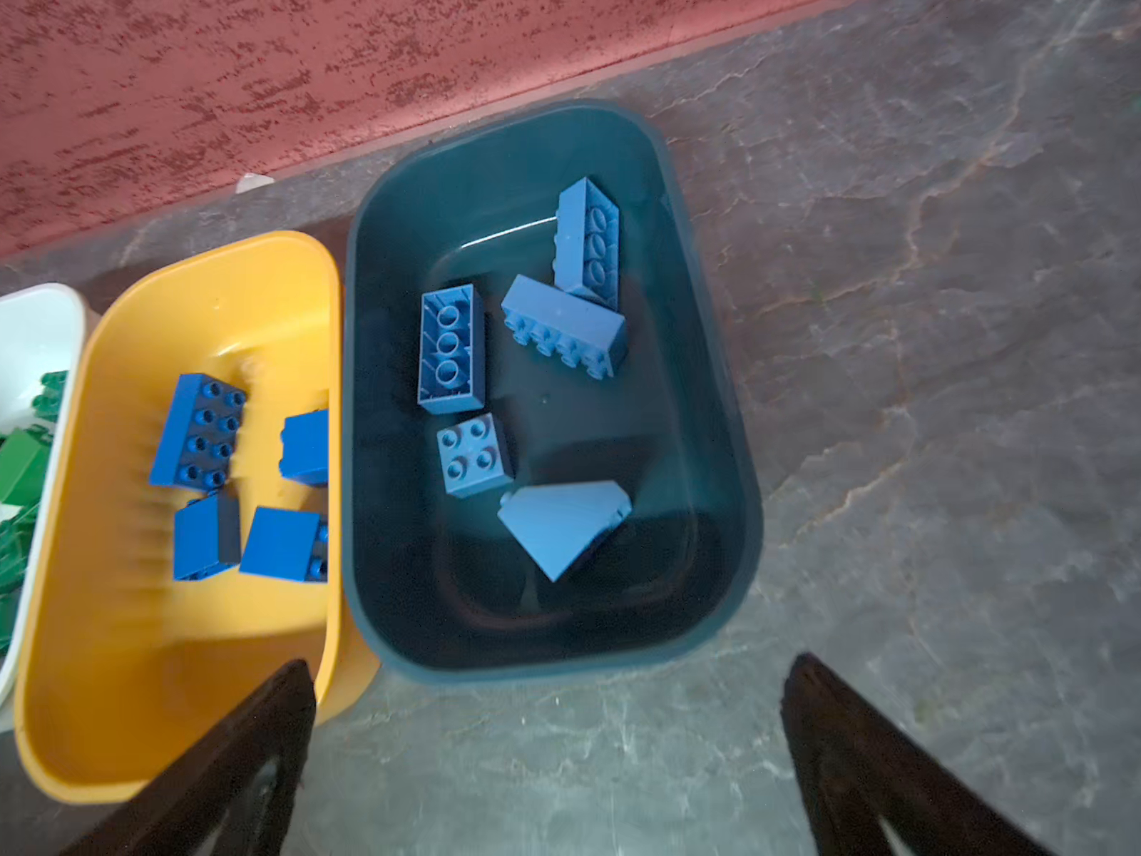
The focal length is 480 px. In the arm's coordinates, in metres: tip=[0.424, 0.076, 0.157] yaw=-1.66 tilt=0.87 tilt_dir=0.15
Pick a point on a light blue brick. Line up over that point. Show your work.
Light blue brick: at (585, 218)
Spot straight below the gripper: (596, 657)
Error right in the image ≈ -0.001 m
Error up in the image ≈ 0.199 m
Image right, in the arm's axes = (cos(yaw), sin(yaw)) = (cos(-1.66), sin(-1.66)) = (-0.089, -0.996)
Image up, in the arm's axes = (-sin(yaw), cos(yaw)) = (0.996, -0.089)
Move = error right * image right + error up * image up = -0.001 * (-0.089, -0.996) + 0.199 * (0.996, -0.089) = (0.198, -0.017) m
Goal = tip + move = (0.424, 0.076) + (0.198, -0.017) = (0.622, 0.059) m
Distance to move = sqrt(0.198^2 + (-0.017)^2) = 0.199 m
Lined up before moving (within 0.02 m)? 0.199 >= 0.02, so no
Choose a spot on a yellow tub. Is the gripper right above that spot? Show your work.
Yellow tub: at (147, 652)
Spot straight below the gripper: (596, 657)
Error right in the image ≈ -0.255 m
Error up in the image ≈ -0.005 m
Image right, in the arm's axes = (cos(yaw), sin(yaw)) = (cos(-1.66), sin(-1.66)) = (-0.089, -0.996)
Image up, in the arm's axes = (-sin(yaw), cos(yaw)) = (0.996, -0.089)
Move = error right * image right + error up * image up = -0.255 * (-0.089, -0.996) + (-0.005) * (0.996, -0.089) = (0.018, 0.254) m
Goal = tip + move = (0.424, 0.076) + (0.018, 0.254) = (0.442, 0.330) m
Distance to move = sqrt(0.018^2 + 0.254^2) = 0.255 m
Lined up (within 0.02 m)? 0.255 >= 0.02, so no
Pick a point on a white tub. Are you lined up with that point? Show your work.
White tub: at (24, 328)
Spot straight below the gripper: (596, 657)
Error right in the image ≈ -0.376 m
Error up in the image ≈ 0.181 m
Image right, in the arm's axes = (cos(yaw), sin(yaw)) = (cos(-1.66), sin(-1.66)) = (-0.089, -0.996)
Image up, in the arm's axes = (-sin(yaw), cos(yaw)) = (0.996, -0.089)
Move = error right * image right + error up * image up = -0.376 * (-0.089, -0.996) + 0.181 * (0.996, -0.089) = (0.214, 0.358) m
Goal = tip + move = (0.424, 0.076) + (0.214, 0.358) = (0.638, 0.434) m
Distance to move = sqrt(0.214^2 + 0.358^2) = 0.417 m
Lined up (within 0.02 m)? 0.417 >= 0.02, so no
